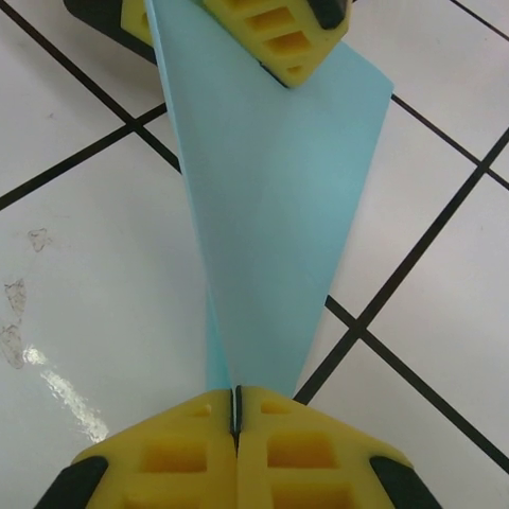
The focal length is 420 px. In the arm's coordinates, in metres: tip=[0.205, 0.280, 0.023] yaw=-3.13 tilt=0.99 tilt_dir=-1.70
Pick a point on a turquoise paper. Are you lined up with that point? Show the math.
Turquoise paper: pixel (276, 158)
Spot straight below the gripper: (223, 424)
Gap right in the image: about 0.016 m
Gap up in the image: about 0.081 m
Image right, in the arm's axes = (cos(yaw), sin(yaw)) = (cos(-3.13), sin(-3.13)) = (-1.000, -0.012)
Image up, in the arm's axes = (-sin(yaw), cos(yaw)) = (0.012, -1.000)
Move = gap right * image right + gap up * image up = 0.016 * (-1.000, -0.012) + 0.081 * (0.012, -1.000) = (-0.015, -0.081) m
New position = tip + move = (0.205, 0.280) + (-0.015, -0.081) = (0.190, 0.199) m
Distance to move = sqrt((-0.015)^2 + (-0.081)^2) = 0.082 m
Lined up (within 0.02 m)? 0.082 >= 0.02, so no
